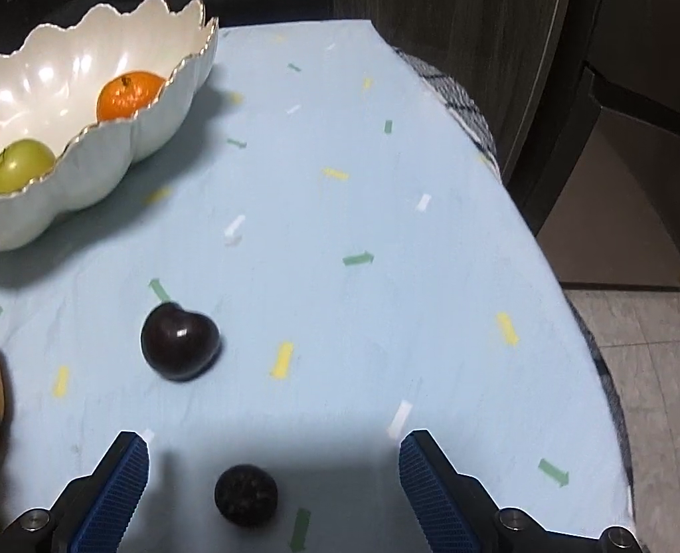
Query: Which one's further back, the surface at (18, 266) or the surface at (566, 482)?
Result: The surface at (18, 266).
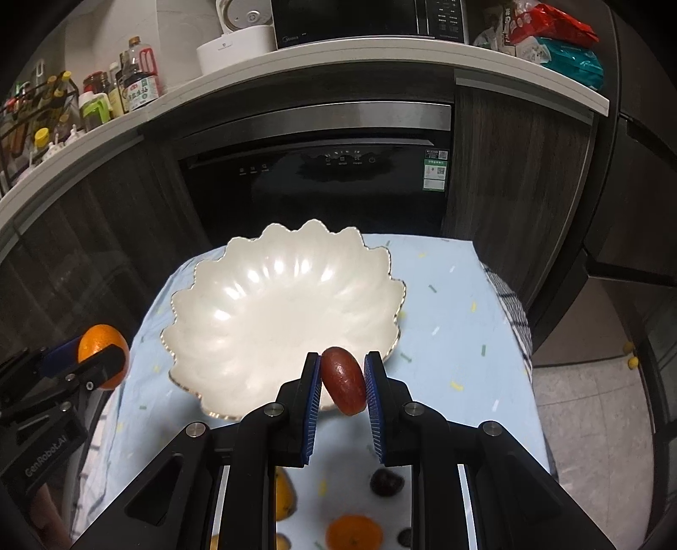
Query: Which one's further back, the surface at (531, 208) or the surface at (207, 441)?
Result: The surface at (531, 208).
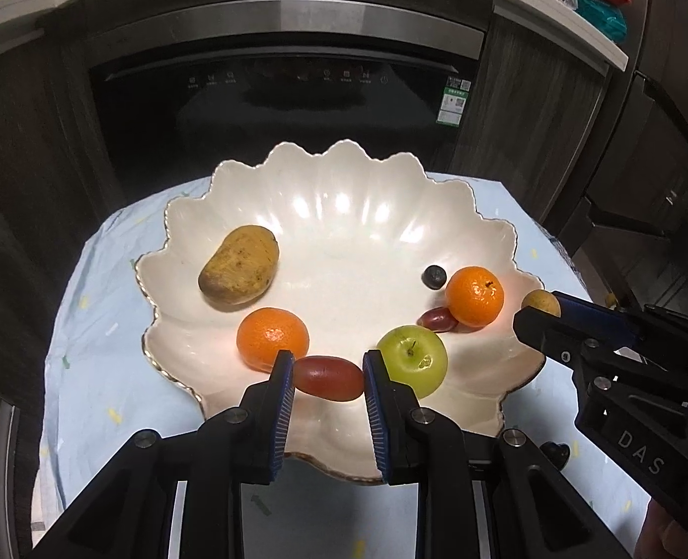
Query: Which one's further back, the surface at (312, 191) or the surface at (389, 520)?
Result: The surface at (312, 191).
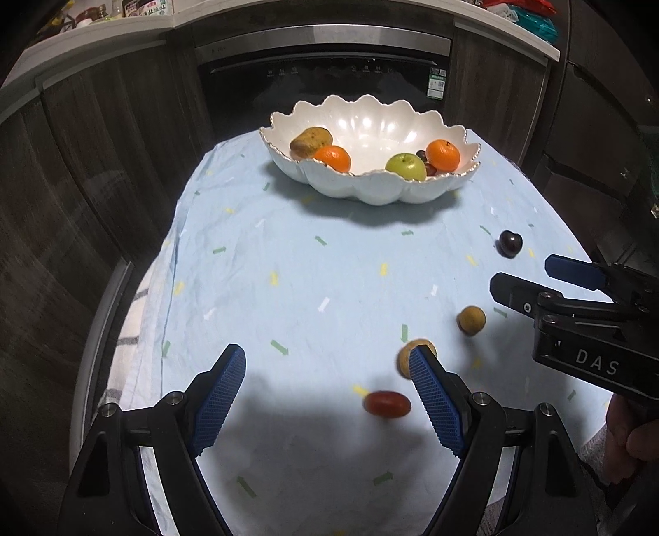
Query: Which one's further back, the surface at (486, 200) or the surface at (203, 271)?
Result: The surface at (486, 200).
